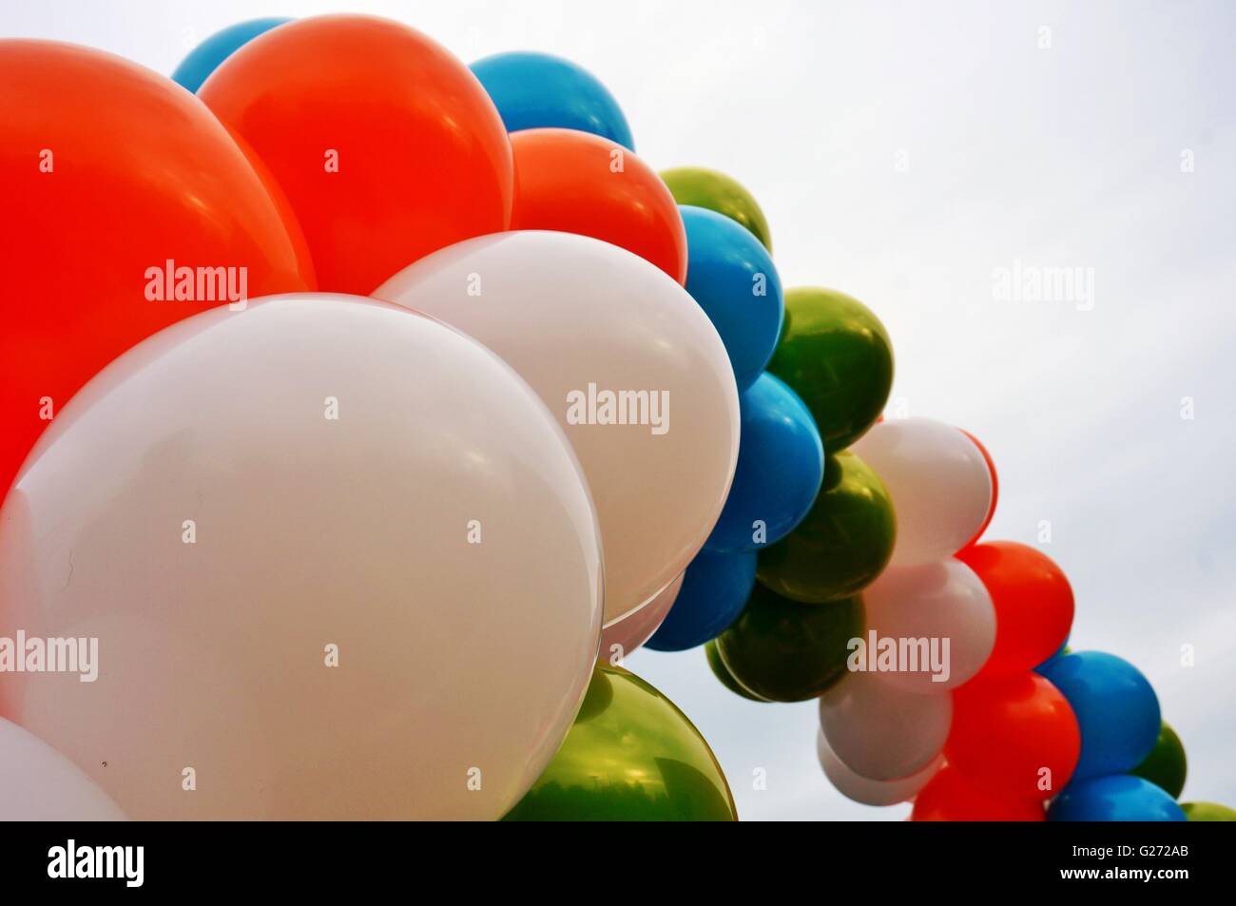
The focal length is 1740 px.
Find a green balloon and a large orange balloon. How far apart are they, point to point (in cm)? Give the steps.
Green balloon: at (629, 762), depth ≈ 161.2 cm
Large orange balloon: at (369, 143), depth ≈ 162.5 cm
Offset across the image ≈ 62.6 cm
Depth offset = 162.5 − 161.2 = 1.3 cm
Straight-line distance = √(offset across the image² + depth offset²) = √(62.6² + 1.3²) = 62.6 cm
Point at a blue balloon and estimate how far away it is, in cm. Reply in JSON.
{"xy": [736, 288], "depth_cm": 227.9}
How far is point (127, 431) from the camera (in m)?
1.250
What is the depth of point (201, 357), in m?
1.289
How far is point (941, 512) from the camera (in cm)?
302.0
